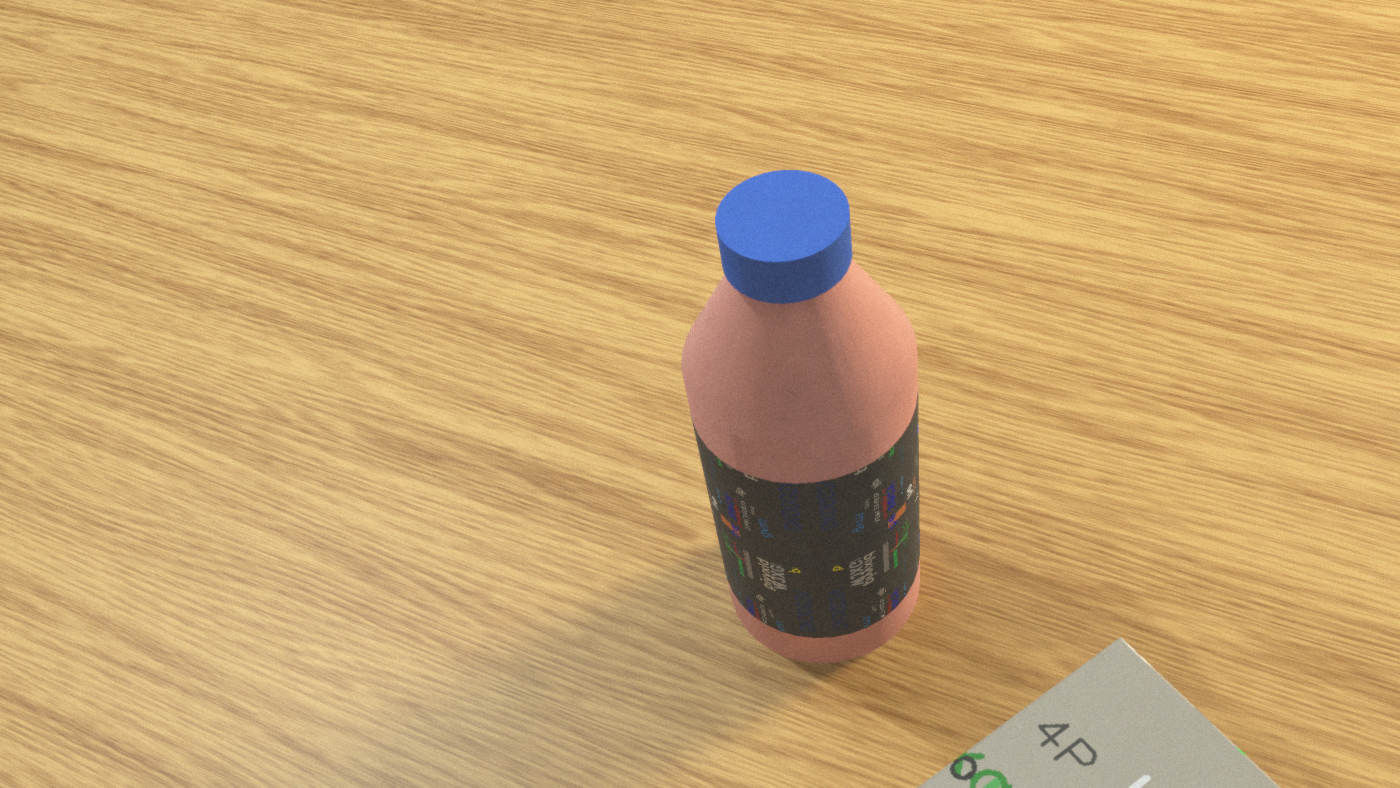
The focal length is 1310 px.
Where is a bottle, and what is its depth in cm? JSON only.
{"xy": [807, 424], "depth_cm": 30.5}
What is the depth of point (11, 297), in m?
0.545
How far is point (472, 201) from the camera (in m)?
0.545
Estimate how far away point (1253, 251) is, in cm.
46.9
